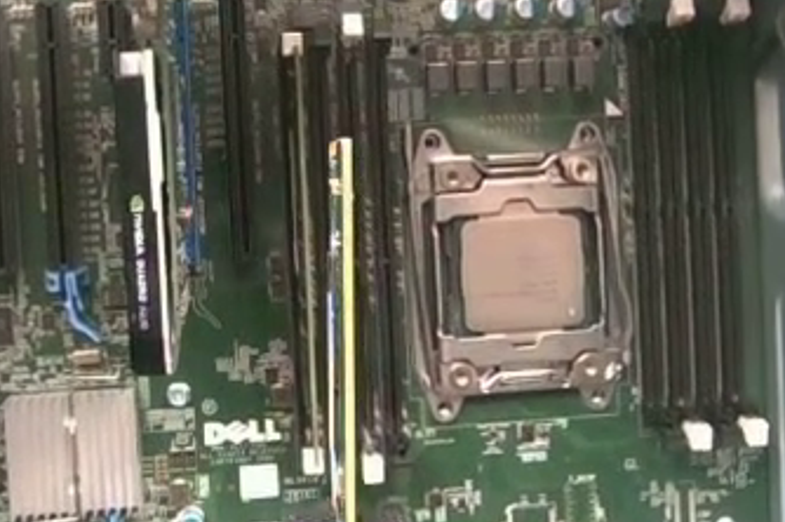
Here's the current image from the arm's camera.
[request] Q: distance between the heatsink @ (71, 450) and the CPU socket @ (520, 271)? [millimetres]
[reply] 165 mm
